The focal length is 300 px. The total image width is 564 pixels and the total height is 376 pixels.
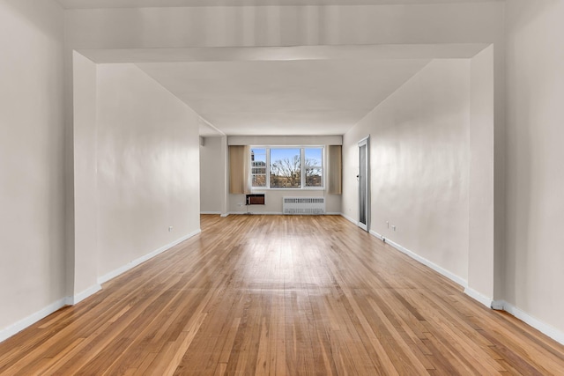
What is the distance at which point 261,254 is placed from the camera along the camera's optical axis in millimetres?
4668

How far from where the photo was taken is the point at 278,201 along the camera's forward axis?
35.4 feet

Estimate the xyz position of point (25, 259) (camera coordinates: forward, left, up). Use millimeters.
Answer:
(2273, 1938, -540)

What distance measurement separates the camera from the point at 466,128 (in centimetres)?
312

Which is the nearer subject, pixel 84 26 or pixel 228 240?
pixel 84 26

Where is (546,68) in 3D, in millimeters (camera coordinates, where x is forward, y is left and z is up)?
(2172, -1915, 867)

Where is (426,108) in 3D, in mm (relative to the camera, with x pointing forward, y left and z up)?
(4020, -1928, 1061)

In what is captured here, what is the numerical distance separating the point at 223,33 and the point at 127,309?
258 centimetres

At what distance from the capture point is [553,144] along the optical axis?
2.12 metres

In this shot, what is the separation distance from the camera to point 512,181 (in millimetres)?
2500

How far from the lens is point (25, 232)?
227cm

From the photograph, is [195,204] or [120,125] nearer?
[120,125]

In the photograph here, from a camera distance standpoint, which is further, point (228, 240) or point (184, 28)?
point (228, 240)

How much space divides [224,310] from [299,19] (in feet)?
8.63

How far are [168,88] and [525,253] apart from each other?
5.03 meters

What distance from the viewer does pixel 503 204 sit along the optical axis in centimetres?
257

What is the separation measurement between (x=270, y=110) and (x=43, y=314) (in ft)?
17.1

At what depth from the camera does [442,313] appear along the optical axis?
8.14 feet

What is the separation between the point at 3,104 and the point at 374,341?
305 cm

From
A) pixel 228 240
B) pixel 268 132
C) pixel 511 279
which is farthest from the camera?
pixel 268 132

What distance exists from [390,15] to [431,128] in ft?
5.72

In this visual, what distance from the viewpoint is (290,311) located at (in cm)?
253

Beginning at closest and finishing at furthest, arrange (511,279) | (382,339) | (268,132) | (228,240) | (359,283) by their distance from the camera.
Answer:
(382,339) → (511,279) → (359,283) → (228,240) → (268,132)
